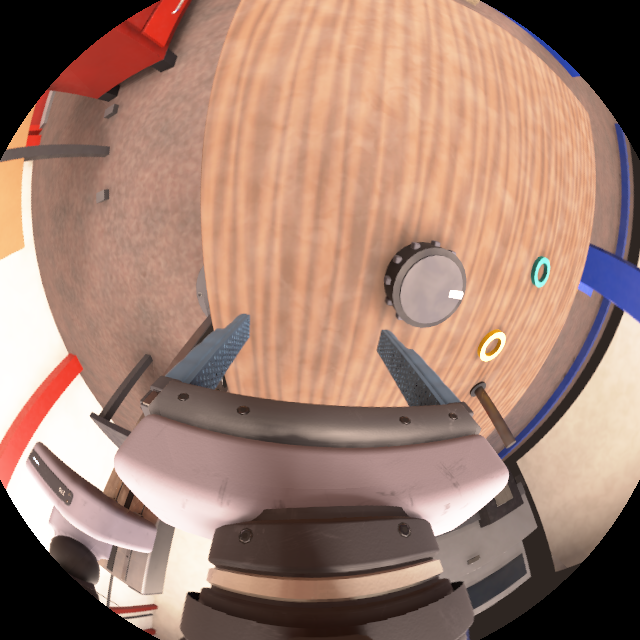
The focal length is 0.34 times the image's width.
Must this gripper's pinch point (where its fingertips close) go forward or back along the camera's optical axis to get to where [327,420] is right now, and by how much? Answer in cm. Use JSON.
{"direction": "back", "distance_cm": 14.0}

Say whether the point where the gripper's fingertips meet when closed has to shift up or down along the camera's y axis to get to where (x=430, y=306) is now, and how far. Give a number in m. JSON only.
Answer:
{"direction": "up", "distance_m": 0.029}

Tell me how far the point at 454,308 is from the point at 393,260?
0.101 meters

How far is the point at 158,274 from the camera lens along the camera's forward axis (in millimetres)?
1015

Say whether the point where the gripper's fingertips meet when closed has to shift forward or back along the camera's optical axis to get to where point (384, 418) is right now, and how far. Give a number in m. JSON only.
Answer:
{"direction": "back", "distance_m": 0.137}

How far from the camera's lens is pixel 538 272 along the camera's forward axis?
0.243 meters

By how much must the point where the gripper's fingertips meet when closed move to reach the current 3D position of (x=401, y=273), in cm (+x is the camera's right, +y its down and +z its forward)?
(9.1, -6.2, 0.5)

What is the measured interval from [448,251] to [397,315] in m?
0.100

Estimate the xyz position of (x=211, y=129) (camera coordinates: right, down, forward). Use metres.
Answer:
(-0.127, -0.224, 0.159)

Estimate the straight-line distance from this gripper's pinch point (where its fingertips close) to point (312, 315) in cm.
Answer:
7.7

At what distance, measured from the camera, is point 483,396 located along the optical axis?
0.342 meters

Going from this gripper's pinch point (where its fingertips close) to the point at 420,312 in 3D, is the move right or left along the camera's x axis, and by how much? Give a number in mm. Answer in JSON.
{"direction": "right", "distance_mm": 122}

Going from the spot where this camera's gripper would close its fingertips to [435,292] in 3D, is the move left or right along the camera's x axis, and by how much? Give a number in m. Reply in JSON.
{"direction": "right", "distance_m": 0.136}

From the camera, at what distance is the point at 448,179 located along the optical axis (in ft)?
0.629

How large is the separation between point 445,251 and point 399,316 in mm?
96

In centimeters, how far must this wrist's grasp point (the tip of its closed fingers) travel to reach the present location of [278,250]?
10.9

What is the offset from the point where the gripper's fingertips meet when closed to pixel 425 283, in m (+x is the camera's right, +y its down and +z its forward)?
(0.120, -0.053, 0.007)

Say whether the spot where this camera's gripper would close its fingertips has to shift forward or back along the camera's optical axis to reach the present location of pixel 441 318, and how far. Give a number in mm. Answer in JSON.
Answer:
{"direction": "forward", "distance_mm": 29}

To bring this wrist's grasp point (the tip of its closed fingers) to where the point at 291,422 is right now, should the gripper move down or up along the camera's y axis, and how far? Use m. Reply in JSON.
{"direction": "down", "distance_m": 0.021}

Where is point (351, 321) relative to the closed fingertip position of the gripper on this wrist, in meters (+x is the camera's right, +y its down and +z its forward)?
(0.047, -0.011, 0.080)
